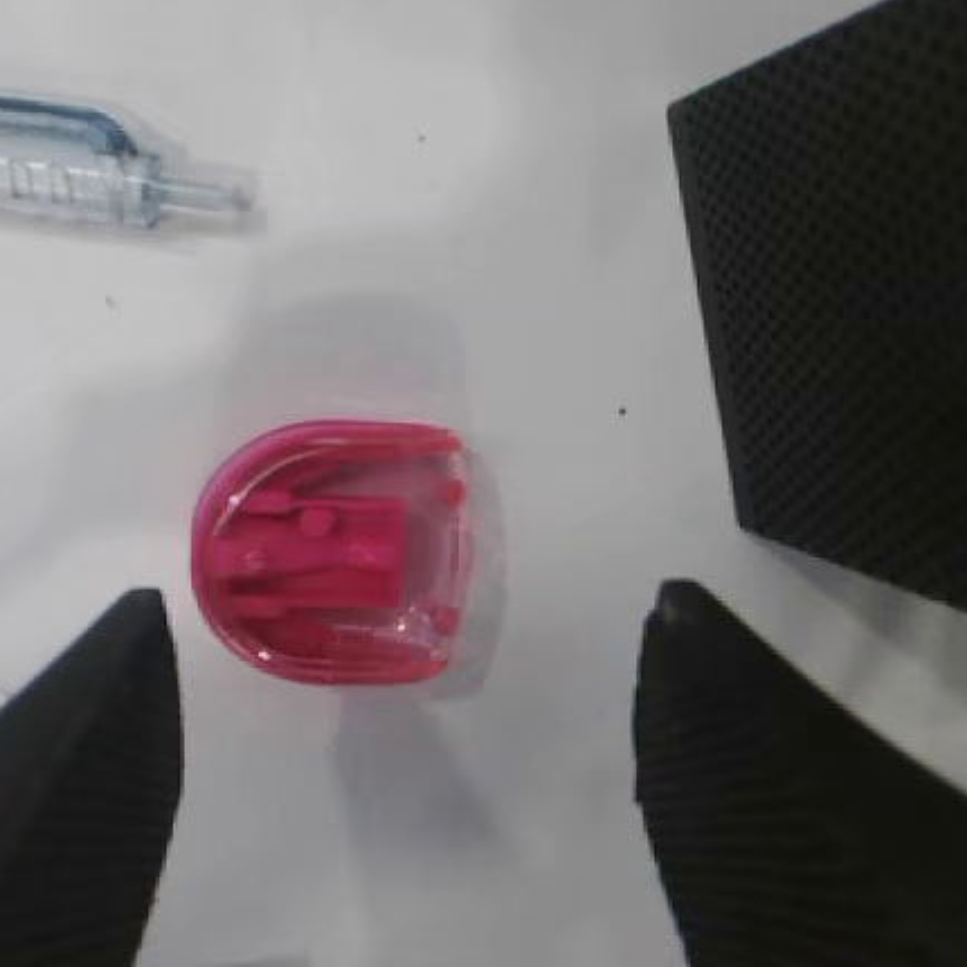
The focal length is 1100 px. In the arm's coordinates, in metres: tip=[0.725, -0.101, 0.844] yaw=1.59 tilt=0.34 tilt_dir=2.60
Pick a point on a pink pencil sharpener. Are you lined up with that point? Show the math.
Pink pencil sharpener: at (333, 527)
Spot straight below the gripper: (351, 526)
Error right in the picture ~ -0.002 m
Error up in the picture ~ -0.001 m
Picture right, in the arm's axes = (cos(yaw), sin(yaw)) = (cos(1.59), sin(1.59)) = (-0.019, 1.000)
Picture up, in the arm's axes = (-sin(yaw), cos(yaw)) = (-1.000, -0.019)
Move = error right * picture right + error up * picture up = -0.002 * (-0.019, 1.000) + (-0.001) * (-1.000, -0.019) = (0.001, -0.002) m
Goal = tip + move = (0.725, -0.101) + (0.001, -0.002) = (0.726, -0.103) m
Length of the move = sqrt(0.001**2 + (-0.002)**2) = 0.002 m
Lined up (within 0.02 m)? 0.002 < 0.02, so yes
